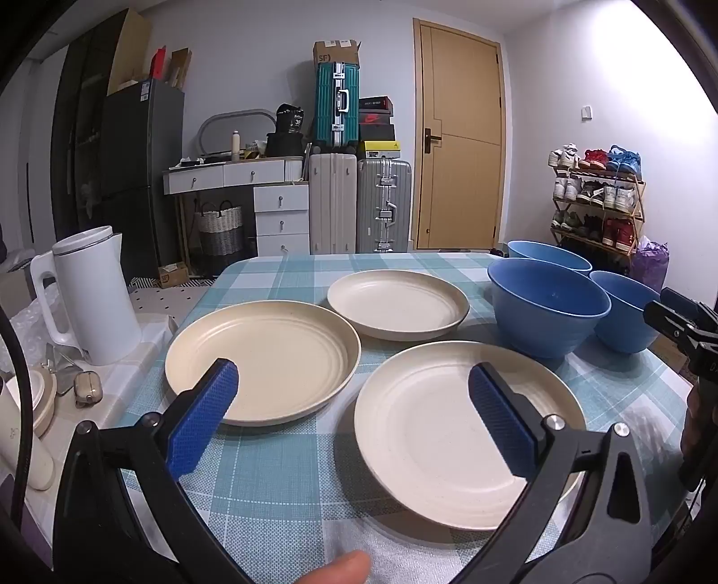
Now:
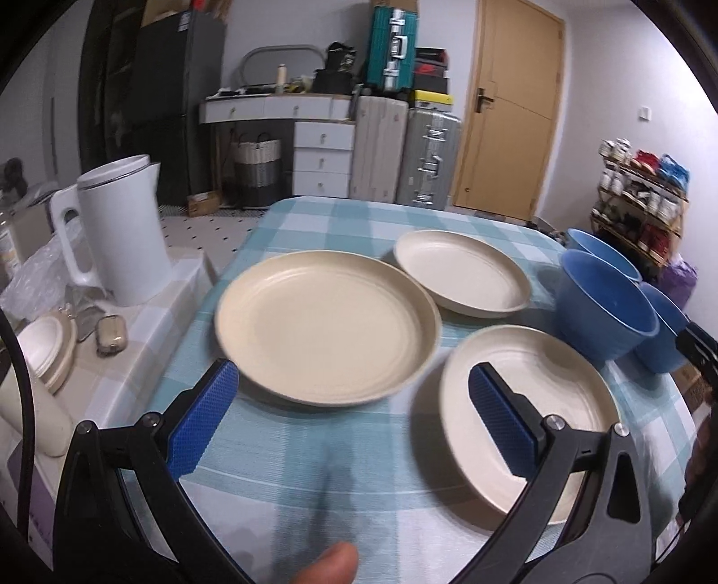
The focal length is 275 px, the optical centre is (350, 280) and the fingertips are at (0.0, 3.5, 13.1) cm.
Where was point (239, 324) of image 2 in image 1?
[186, 368]
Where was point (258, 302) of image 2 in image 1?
[203, 350]
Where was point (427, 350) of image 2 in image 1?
[347, 375]
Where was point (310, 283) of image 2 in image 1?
[248, 330]
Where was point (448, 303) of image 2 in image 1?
[381, 333]
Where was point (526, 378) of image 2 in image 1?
[463, 390]
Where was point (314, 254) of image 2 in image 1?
[253, 304]
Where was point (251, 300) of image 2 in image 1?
[197, 349]
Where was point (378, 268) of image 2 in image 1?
[309, 311]
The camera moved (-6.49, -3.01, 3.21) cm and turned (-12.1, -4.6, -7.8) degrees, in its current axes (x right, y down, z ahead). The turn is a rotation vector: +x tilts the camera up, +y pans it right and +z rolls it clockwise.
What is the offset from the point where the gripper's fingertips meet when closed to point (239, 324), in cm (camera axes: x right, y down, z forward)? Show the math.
Match in image 1: (186, 368)
Lens distortion: too large to triangulate
Depth: about 27.2 cm
Right of the camera: about -11.8 cm
Down from the camera: about 4.7 cm
From the fingertips = (right, down, depth) - fingertips = (-11.8, 4.7, 27.2) - (0.0, 3.5, 13.1) = (-11.8, 1.2, 14.1) cm
Would closing now pinch that exact spot? no
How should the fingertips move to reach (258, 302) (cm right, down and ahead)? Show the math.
Match in image 1: (203, 350)
Lens distortion: too large to triangulate
Depth: about 31.1 cm
Right of the camera: about -10.9 cm
Down from the camera: about 2.6 cm
From the fingertips = (right, down, depth) - fingertips = (-10.9, 2.6, 31.1) - (0.0, 3.5, 13.1) = (-10.9, -0.9, 18.0) cm
Would closing now pinch that exact spot? no
